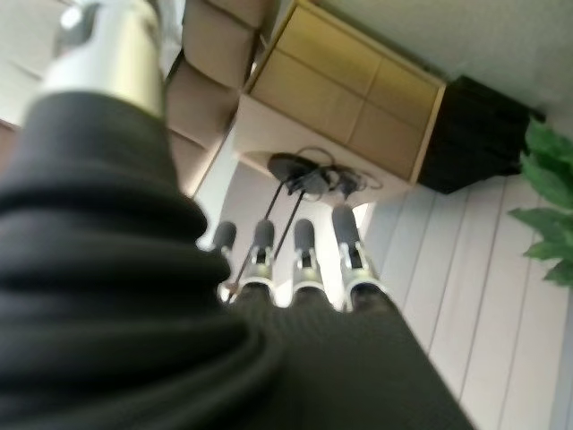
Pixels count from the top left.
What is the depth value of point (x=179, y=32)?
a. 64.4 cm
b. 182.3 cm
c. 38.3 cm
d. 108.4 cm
a
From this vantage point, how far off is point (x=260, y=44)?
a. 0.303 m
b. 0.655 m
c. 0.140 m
b
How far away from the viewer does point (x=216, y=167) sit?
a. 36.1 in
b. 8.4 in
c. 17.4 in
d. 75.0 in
a
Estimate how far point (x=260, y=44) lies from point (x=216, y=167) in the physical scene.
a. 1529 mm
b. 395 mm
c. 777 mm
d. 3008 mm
b
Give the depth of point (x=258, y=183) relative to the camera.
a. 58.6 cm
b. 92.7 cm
b
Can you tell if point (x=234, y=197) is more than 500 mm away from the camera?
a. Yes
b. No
a
